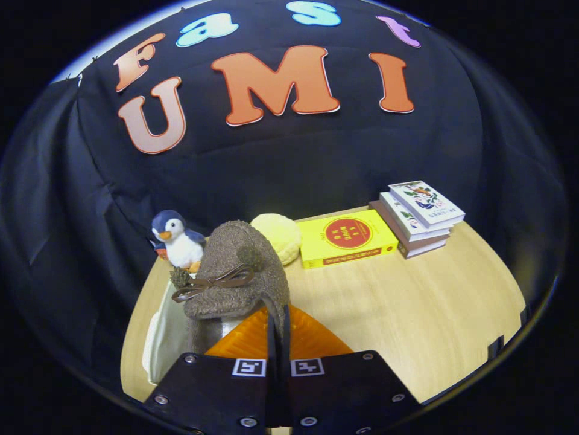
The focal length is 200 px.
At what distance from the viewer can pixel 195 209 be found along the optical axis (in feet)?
2.378

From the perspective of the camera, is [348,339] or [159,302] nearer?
[348,339]

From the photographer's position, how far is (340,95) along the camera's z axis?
0.491 metres

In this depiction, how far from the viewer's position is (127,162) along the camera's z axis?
1.902ft

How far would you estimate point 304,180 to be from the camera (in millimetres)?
668

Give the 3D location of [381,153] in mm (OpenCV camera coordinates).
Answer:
(329, -264, 619)

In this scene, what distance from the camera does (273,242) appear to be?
447mm

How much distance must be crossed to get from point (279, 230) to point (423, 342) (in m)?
0.439

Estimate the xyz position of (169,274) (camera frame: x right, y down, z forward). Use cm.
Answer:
(-38.8, 20.9, 53.0)

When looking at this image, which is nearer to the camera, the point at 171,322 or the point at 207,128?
the point at 171,322

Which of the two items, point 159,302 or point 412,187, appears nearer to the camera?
point 159,302

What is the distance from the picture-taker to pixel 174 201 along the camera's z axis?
70.2 cm

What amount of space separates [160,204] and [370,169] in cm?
84.7

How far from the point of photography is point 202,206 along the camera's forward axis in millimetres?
715

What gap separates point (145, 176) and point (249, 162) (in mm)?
454

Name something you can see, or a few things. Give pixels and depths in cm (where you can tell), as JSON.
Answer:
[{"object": "white storage box", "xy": [162, 338], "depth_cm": 20.7}, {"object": "counter", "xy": [401, 308], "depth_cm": 33.2}, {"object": "books", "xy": [423, 211], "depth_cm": 45.4}, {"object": "penguin", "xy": [176, 240], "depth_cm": 47.7}, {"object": "brown shoe", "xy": [235, 275]}, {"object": "wall", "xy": [280, 163], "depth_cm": 62.7}]

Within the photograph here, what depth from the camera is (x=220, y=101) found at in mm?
482

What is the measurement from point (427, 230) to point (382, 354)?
0.359 m
